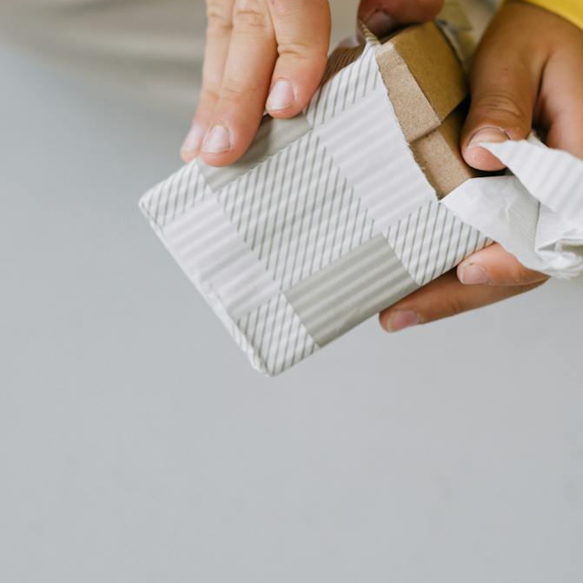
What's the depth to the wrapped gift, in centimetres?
Approximately 57.1 centimeters.

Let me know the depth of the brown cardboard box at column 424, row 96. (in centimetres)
Approximately 56.6 centimeters.

